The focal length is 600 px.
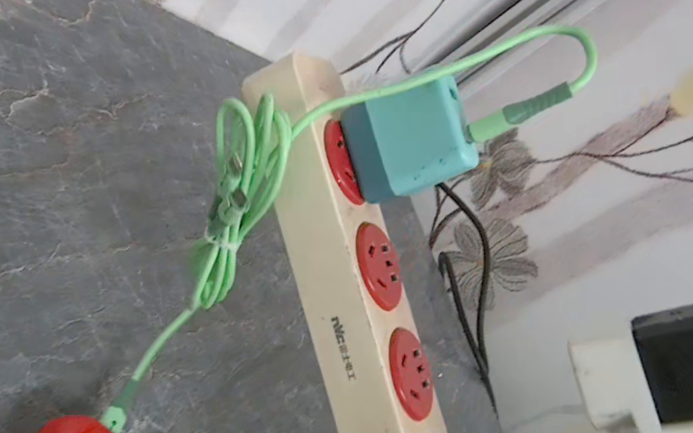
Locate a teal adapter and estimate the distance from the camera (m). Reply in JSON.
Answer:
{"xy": [408, 140], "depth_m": 0.253}

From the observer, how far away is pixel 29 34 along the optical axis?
338 mm

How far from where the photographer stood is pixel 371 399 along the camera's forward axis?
0.23 m

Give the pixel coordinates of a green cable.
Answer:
[229,204]

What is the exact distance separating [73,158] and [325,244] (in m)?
0.17

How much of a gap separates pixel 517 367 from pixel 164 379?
49.4cm

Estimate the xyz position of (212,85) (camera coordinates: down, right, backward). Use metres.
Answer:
(-0.098, -0.112, -0.480)

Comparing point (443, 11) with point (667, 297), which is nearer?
point (667, 297)

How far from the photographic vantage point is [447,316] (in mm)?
659

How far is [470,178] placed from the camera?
75.5 centimetres

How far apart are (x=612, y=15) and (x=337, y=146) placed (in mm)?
540

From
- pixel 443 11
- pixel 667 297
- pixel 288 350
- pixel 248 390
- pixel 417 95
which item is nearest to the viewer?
pixel 417 95

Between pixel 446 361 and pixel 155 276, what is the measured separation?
0.35m

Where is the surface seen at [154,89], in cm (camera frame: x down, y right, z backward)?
(-8.4, -14.0, -41.5)

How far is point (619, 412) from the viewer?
207 mm

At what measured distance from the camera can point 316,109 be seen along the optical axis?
25.4cm

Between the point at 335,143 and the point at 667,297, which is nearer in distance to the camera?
the point at 335,143

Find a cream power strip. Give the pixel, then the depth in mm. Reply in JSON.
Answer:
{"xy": [348, 333], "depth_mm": 239}

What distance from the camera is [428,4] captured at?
0.68m

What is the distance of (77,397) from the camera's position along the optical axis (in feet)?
0.84
